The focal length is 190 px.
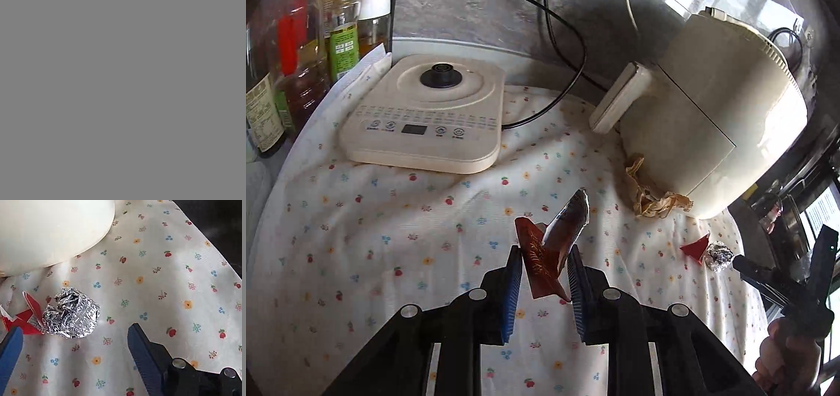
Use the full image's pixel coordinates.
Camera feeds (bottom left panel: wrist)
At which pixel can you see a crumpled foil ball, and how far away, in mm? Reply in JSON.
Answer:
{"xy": [72, 317], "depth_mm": 138}

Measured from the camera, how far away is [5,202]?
0.12 meters

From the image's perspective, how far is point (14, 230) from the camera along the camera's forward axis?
0.14m

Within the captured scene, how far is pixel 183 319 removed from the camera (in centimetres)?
14.4

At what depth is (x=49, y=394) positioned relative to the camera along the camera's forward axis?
14.1cm

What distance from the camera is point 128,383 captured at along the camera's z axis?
5.62 inches

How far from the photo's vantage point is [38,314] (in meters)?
0.17

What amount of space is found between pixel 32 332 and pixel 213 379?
0.511 ft

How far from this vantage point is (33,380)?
0.15 meters

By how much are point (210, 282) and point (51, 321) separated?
0.474 feet

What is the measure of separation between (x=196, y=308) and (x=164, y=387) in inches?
3.50

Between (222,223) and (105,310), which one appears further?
(222,223)

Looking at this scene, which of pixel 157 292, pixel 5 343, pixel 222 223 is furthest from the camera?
pixel 222 223

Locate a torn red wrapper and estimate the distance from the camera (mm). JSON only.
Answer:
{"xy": [27, 317], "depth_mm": 177}

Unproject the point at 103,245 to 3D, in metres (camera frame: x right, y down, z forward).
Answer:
(-0.018, -0.059, 0.209)

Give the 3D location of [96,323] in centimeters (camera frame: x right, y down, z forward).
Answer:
(-2.1, 2.2, 16.4)

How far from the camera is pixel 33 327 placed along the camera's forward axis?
0.17 meters

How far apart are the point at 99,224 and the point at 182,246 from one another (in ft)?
0.29

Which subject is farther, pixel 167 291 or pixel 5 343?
pixel 167 291
